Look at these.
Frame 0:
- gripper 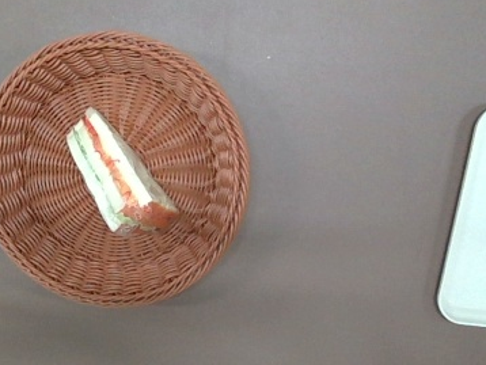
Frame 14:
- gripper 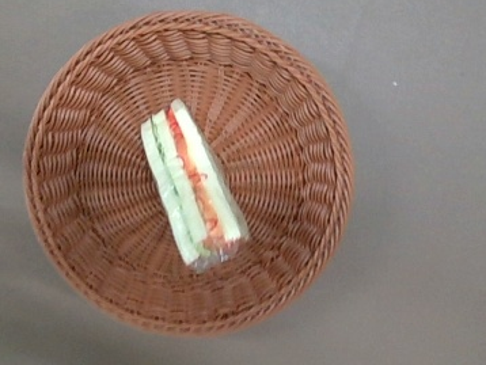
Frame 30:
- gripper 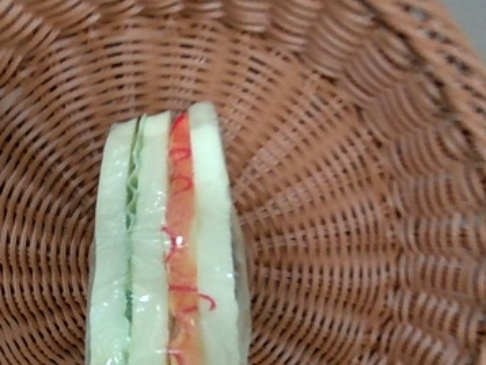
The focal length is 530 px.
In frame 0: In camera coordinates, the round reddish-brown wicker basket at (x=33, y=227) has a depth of 58.7 cm.
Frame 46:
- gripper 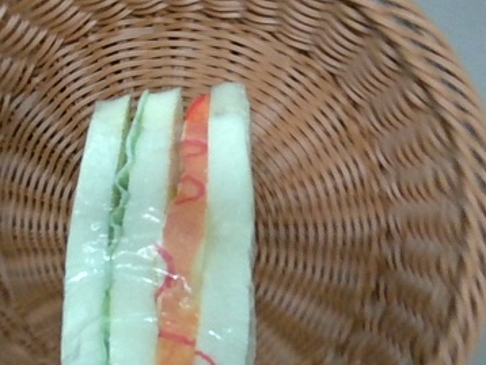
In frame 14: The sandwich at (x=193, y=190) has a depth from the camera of 42.3 cm.
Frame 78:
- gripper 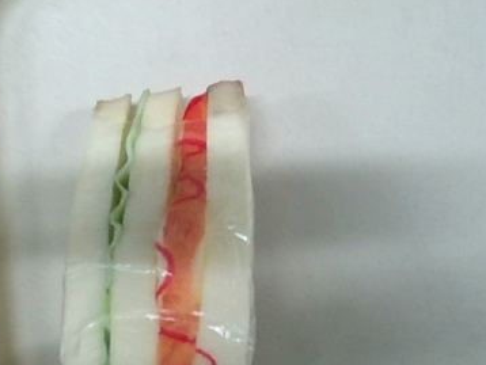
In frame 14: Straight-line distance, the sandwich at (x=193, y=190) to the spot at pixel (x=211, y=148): 7.9 cm.
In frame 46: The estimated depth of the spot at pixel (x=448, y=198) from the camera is 24.3 cm.
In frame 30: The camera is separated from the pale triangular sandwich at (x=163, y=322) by 16.4 cm.
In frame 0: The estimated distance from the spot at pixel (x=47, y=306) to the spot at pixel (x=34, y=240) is 9.4 cm.
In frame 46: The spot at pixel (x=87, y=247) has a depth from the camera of 13.0 cm.
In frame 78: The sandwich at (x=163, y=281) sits 12.1 cm from the camera.
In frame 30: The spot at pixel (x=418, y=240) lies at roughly 24.1 cm from the camera.
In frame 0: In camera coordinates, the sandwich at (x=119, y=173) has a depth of 50.5 cm.
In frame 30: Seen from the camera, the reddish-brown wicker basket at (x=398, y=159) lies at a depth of 23.8 cm.
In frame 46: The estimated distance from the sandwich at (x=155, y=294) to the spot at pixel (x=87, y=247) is 2.3 cm.
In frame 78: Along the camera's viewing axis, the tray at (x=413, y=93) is 19.7 cm out.
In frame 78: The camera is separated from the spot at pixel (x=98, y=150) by 14.3 cm.
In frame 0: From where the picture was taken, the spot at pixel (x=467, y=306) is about 65.0 cm away.
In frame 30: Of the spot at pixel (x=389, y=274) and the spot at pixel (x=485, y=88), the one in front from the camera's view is the spot at pixel (x=485, y=88).
